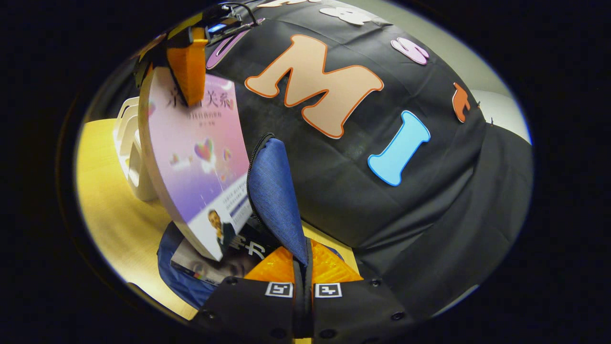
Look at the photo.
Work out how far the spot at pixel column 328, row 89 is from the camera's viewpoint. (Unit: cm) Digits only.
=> 37.9
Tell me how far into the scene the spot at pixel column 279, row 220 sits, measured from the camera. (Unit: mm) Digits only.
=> 100
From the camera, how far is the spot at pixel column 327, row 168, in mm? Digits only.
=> 482
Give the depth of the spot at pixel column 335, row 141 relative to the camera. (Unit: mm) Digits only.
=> 448
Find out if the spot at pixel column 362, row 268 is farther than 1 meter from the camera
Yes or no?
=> no
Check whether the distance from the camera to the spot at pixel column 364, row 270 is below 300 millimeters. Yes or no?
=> no
